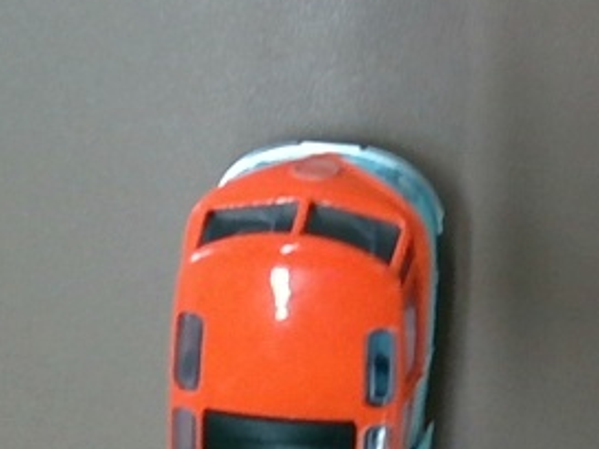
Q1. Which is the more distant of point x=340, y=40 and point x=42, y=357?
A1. point x=42, y=357

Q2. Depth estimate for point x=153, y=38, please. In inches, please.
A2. 8.0

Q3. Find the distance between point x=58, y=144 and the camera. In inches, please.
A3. 8.4

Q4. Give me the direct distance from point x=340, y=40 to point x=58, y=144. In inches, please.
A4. 2.8

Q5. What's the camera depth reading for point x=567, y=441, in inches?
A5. 8.0

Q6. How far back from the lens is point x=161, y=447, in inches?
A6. 8.9

